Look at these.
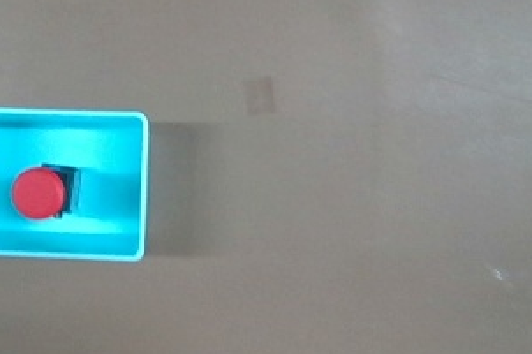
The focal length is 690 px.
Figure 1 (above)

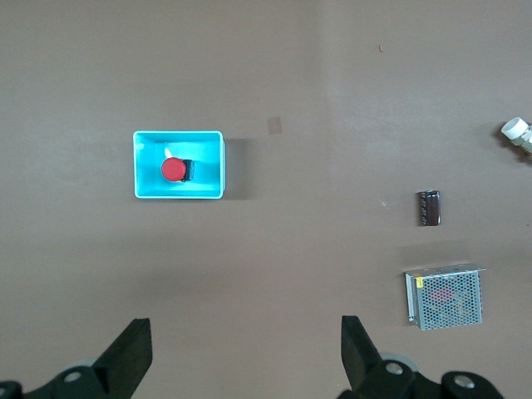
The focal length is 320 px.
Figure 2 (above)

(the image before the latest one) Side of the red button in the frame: left.
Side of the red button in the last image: left.
